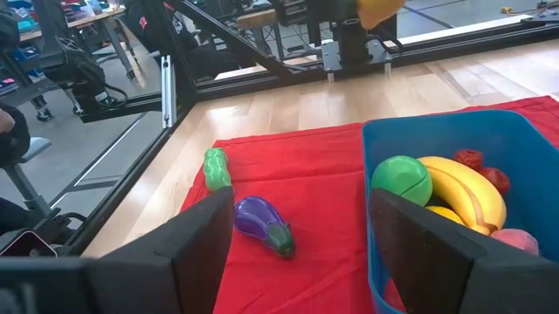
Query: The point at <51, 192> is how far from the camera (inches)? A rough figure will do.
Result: 81 in
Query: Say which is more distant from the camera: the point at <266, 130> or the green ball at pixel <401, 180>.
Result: The point at <266, 130>
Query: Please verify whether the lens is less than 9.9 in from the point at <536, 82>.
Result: Nope
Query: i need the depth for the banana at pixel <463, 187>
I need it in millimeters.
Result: 224 mm
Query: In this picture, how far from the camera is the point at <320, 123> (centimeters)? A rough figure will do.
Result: 42 cm
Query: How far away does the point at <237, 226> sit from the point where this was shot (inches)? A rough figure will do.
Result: 10 in
